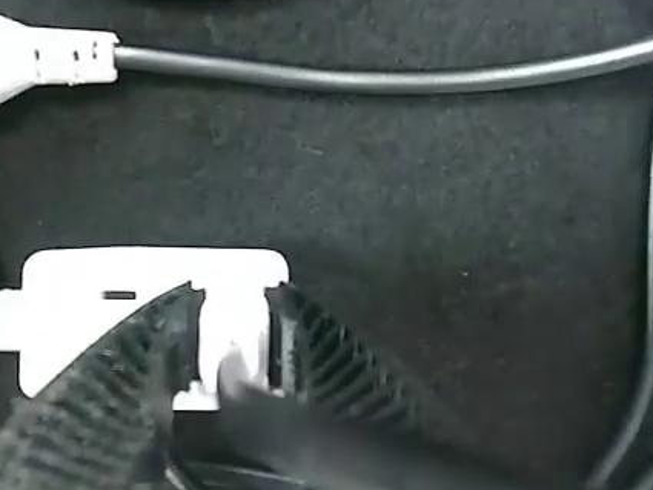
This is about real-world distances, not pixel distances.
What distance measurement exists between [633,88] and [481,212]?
0.111 ft

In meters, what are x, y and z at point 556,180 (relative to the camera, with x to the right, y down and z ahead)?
(0.042, -0.012, 0.130)

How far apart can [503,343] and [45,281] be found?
89 mm

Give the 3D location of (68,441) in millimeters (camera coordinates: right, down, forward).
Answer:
(-34, 26, 91)

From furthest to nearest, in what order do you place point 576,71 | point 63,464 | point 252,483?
point 252,483 > point 576,71 > point 63,464

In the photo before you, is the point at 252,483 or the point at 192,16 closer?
the point at 192,16

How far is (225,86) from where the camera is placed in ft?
0.41

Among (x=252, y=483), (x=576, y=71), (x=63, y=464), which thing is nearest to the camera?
(x=63, y=464)

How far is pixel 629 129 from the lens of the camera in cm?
12.9

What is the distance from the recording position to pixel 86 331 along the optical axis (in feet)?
0.43

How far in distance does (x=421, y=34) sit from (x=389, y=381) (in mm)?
61

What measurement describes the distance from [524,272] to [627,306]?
0.02m

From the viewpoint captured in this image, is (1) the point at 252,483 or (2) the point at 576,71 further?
(1) the point at 252,483

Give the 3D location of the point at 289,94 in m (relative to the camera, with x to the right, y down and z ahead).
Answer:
(-0.007, -0.027, 0.126)

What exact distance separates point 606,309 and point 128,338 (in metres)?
0.09

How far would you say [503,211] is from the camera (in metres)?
0.13

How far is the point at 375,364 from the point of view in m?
0.11

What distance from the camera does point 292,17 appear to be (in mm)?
123

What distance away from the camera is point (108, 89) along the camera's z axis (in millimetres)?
125

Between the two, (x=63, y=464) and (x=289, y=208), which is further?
(x=289, y=208)

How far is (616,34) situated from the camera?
0.411ft

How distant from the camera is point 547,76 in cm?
12.3
